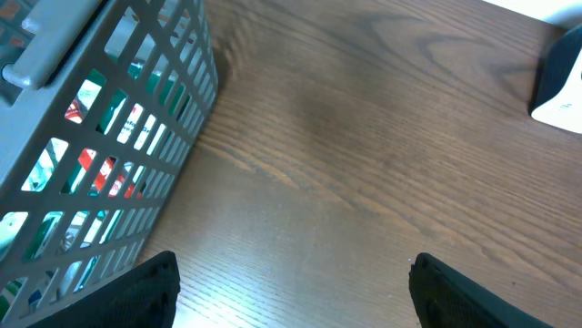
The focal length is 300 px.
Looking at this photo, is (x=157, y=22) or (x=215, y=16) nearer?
(x=157, y=22)

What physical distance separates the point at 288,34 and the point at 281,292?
1.108 feet

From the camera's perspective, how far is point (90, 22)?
10.8 centimetres

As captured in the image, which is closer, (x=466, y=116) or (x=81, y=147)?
(x=81, y=147)

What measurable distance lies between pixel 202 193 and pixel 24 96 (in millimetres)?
275

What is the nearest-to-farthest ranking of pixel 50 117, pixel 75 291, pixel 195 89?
pixel 50 117 < pixel 75 291 < pixel 195 89

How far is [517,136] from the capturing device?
393mm

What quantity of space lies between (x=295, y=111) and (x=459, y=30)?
26.6 cm

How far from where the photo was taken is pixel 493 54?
0.413 meters

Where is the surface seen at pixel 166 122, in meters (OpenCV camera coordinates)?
(-0.101, -0.033, 0.235)

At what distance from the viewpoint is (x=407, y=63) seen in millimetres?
406

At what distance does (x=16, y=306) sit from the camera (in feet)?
0.510

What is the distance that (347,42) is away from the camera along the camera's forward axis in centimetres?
40.9

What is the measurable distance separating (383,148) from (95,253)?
0.323 metres

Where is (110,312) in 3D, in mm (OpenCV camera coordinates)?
(-39, 32, 62)

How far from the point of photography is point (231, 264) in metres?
0.354

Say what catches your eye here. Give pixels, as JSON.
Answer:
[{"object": "grey mesh basket", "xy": [136, 137]}]

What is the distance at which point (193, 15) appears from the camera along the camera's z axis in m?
0.207
